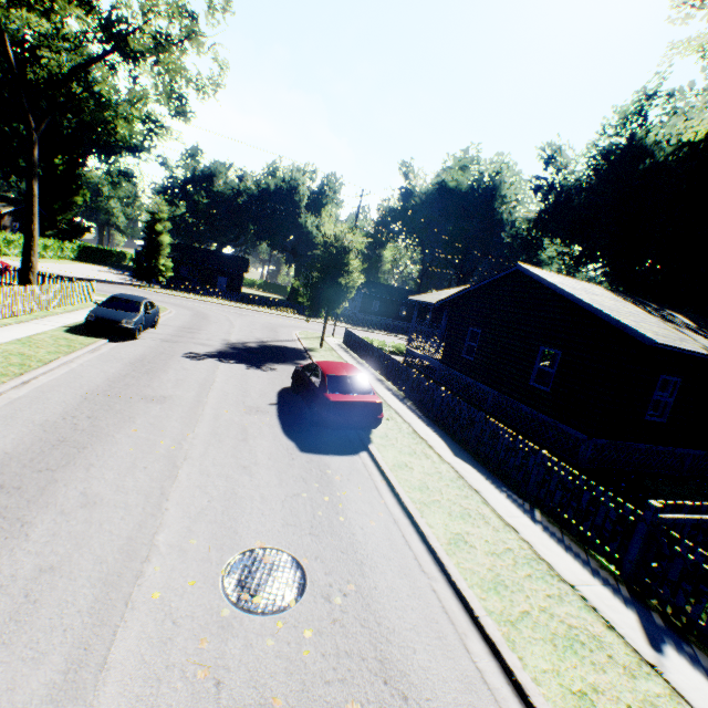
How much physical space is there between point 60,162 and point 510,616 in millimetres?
72298

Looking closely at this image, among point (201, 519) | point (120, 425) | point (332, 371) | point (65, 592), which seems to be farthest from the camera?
point (332, 371)

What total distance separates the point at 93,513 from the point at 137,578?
1.53 metres

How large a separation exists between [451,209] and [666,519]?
7178 cm

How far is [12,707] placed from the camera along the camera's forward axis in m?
3.01

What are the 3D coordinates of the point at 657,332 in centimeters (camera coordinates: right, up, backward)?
(931, 66, -1085)

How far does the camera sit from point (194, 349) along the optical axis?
16172mm

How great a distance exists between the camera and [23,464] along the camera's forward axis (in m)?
6.06

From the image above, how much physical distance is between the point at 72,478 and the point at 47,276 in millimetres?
21569

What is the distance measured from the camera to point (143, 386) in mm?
10539

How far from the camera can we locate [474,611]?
195 inches

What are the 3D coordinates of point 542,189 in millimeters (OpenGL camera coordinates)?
(18682, 16271, -35062)

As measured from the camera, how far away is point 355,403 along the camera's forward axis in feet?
31.8

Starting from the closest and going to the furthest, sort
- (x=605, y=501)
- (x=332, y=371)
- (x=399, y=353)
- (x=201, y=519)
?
(x=201, y=519)
(x=605, y=501)
(x=332, y=371)
(x=399, y=353)

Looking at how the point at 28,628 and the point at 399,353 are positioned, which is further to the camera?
the point at 399,353

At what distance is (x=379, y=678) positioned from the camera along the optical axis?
3.89 m

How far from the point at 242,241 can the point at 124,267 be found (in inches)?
967

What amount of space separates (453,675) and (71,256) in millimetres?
62656

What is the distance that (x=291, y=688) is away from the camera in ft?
11.8

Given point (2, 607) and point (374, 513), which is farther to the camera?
point (374, 513)

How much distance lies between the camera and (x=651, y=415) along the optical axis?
19406 millimetres

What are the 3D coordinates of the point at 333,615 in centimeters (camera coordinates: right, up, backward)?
(-26, -333, -451)

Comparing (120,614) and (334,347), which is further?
(334,347)
